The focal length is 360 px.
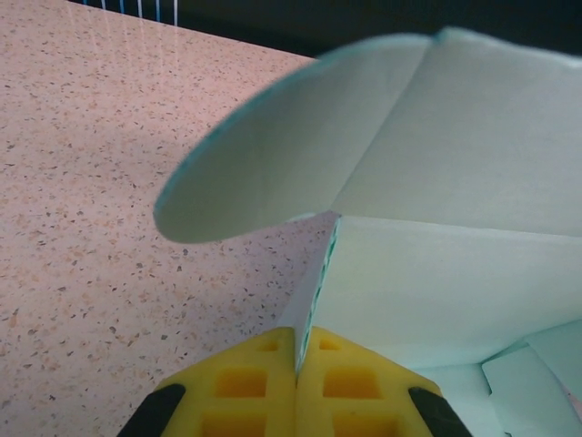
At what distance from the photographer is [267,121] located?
51 millimetres

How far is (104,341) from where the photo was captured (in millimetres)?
175

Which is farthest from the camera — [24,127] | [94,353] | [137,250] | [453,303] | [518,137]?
[24,127]

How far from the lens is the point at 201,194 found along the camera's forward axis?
0.057m

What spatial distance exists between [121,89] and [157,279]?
0.585 ft

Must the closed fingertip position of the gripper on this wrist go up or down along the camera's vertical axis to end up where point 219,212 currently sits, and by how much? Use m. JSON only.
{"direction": "up", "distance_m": 0.035}

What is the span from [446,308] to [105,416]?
15.4 cm

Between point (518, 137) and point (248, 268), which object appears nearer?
point (518, 137)

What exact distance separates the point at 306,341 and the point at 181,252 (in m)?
0.152

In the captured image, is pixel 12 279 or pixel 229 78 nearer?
pixel 12 279

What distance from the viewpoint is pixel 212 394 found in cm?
6.3

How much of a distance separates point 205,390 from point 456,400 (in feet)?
0.600

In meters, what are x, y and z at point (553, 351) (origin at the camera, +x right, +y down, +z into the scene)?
(0.125, 0.063, 0.166)

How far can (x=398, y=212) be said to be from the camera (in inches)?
3.08

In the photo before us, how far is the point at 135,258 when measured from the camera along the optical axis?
0.673 ft

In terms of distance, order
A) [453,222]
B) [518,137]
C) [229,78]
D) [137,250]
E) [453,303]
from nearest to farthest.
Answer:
[518,137] → [453,222] → [453,303] → [137,250] → [229,78]

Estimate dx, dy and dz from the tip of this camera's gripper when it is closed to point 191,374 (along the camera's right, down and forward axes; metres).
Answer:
(-0.020, -0.004, -0.025)

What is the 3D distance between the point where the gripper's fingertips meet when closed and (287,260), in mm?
136

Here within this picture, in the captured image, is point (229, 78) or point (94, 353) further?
point (229, 78)

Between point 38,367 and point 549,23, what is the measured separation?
0.543 m

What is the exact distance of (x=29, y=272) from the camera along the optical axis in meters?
0.186

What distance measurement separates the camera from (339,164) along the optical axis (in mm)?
61

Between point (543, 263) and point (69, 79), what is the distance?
33.5 cm

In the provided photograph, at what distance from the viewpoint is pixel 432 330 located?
0.490 feet

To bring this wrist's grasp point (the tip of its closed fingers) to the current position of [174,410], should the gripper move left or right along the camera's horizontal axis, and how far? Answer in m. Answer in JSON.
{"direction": "left", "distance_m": 0.020}

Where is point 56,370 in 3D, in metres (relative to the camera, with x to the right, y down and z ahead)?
(-0.109, 0.071, 0.163)

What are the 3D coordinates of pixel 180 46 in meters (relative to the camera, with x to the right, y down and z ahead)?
(-0.109, -0.169, 0.347)
